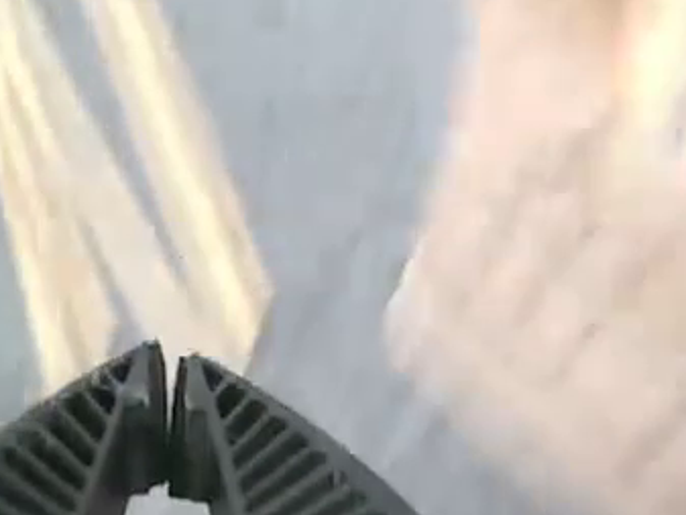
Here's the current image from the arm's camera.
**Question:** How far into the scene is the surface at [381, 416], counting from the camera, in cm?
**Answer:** Approximately 30.2cm.

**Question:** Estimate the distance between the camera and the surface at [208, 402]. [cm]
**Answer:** Approximately 11.7cm.

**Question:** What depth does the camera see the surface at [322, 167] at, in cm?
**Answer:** Approximately 34.2cm.

